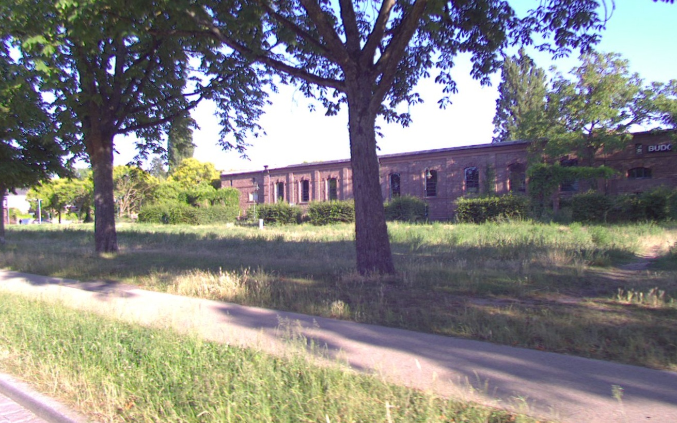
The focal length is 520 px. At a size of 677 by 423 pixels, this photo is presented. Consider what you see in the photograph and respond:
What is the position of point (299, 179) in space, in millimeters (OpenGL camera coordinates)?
(-4802, 3689, -62139)

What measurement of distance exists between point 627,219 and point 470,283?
2376 centimetres

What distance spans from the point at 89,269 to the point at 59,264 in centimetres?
189

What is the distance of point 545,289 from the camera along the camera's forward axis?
7.92m

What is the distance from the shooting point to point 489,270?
9.87 metres

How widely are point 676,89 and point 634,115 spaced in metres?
2.95

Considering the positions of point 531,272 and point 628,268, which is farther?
point 628,268

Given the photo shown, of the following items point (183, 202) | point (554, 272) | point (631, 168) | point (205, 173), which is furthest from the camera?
point (205, 173)

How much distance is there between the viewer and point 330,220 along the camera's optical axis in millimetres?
40108

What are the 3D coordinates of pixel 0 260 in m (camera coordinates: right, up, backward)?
(-10.96, -1.54, -16.26)

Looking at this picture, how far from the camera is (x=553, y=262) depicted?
1079 cm

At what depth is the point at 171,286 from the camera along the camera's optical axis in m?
9.94

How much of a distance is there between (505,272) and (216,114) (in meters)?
11.6

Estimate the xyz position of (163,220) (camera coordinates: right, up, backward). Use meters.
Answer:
(-18.96, -0.98, -55.10)

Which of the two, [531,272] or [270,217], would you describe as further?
[270,217]

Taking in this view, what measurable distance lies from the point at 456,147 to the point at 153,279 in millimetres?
41989

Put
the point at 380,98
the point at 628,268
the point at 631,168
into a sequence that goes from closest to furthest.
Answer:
1. the point at 380,98
2. the point at 628,268
3. the point at 631,168

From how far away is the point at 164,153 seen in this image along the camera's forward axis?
56.2 ft

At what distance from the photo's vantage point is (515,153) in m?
45.8

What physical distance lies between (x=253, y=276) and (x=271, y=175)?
184 ft

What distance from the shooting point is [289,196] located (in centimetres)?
6297

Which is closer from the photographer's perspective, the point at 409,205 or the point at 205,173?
the point at 409,205

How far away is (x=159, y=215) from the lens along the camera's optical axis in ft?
182
